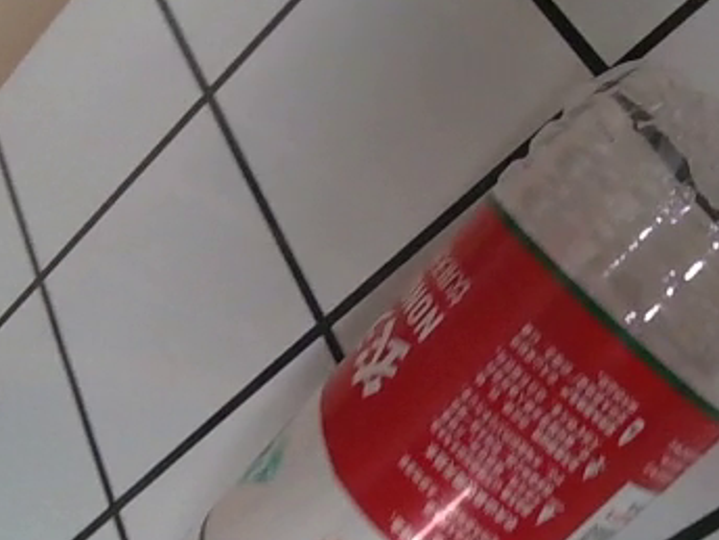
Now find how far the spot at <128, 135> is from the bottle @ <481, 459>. Approx. 22.2 centimeters.
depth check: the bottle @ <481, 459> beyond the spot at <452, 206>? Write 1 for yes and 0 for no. 0
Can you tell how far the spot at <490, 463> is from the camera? Approx. 13.0 centimeters.
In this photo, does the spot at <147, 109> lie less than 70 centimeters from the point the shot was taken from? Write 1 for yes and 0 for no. 1
